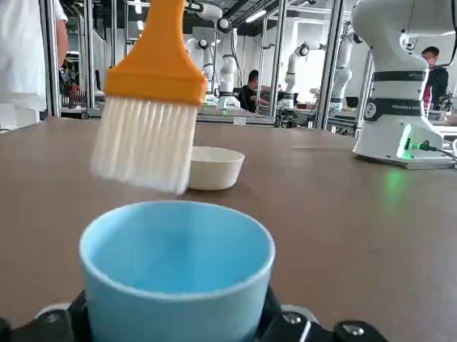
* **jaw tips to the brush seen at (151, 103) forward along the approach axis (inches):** 0.4
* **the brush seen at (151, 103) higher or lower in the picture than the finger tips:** higher
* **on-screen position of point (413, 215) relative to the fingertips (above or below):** above
